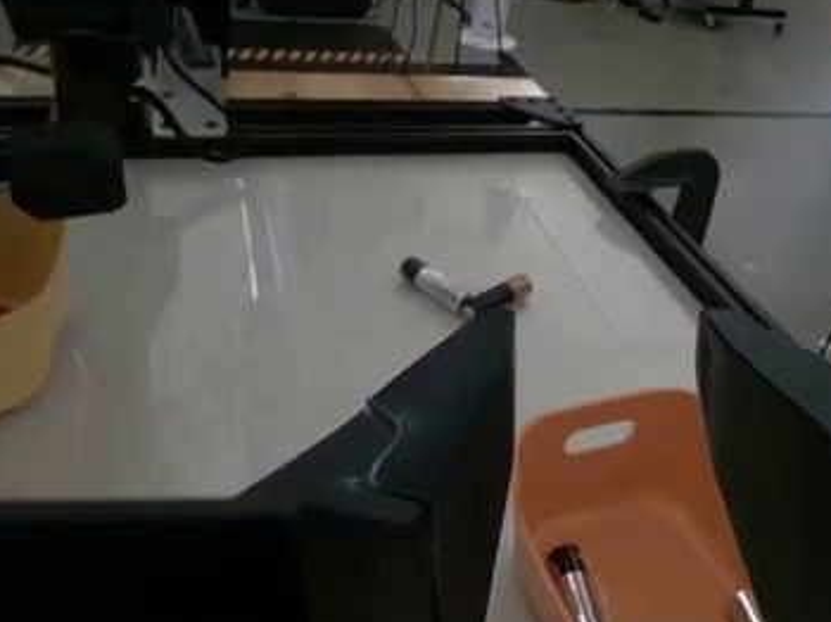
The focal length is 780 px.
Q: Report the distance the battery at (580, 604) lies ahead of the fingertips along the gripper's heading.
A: 12.3 cm
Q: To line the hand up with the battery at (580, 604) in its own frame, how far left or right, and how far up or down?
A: right by 0.8 cm / down by 18.3 cm
